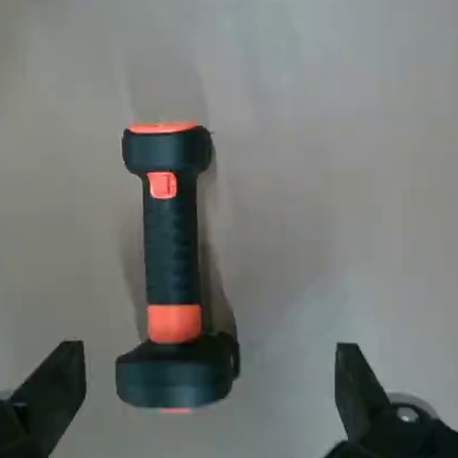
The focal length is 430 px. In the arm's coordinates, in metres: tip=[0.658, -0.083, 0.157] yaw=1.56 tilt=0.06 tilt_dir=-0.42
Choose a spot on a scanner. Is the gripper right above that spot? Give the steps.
Scanner: at (168, 261)
Where the gripper would land: (232, 242)
Gap right in the image ~ -0.032 m
Gap up in the image ~ 0.006 m (as if seen from straight overhead; perspective puts the point's pixel below the landing spot)
Image right, in the arm's axes = (cos(yaw), sin(yaw)) = (cos(1.56), sin(1.56)) = (0.011, 1.000)
Image up, in the arm's axes = (-sin(yaw), cos(yaw)) = (-1.000, 0.011)
Move = gap right * image right + gap up * image up = -0.032 * (0.011, 1.000) + 0.006 * (-1.000, 0.011) = (-0.006, -0.032) m
Target = tip + move = (0.658, -0.083) + (-0.006, -0.032) = (0.652, -0.115) m
Distance to move = sqrt((-0.006)**2 + (-0.032)**2) = 0.033 m
Lined up (within 0.02 m)? 0.033 >= 0.02, so no
